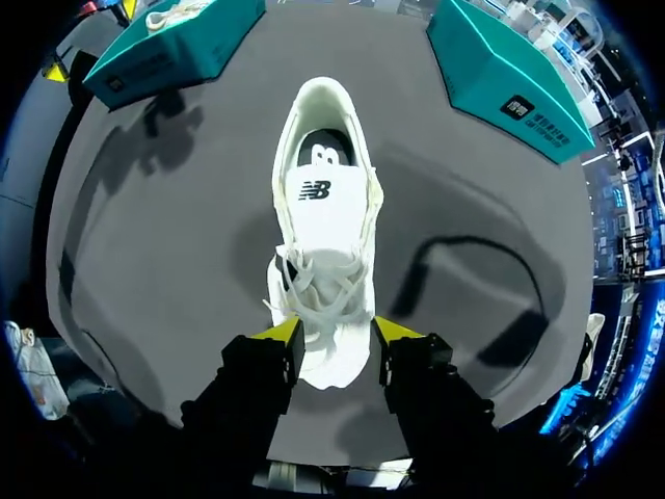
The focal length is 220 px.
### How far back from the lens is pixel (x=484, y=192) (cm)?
Approximately 27.7 centimeters.

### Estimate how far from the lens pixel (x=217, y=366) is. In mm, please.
Approximately 220 millimeters.

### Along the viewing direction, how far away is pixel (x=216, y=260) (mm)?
Approximately 237 millimeters.

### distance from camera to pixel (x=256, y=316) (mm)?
Approximately 233 millimeters.

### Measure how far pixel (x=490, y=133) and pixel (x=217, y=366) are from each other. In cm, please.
Approximately 56.8 centimeters.

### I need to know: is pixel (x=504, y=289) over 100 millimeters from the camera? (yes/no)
Yes.

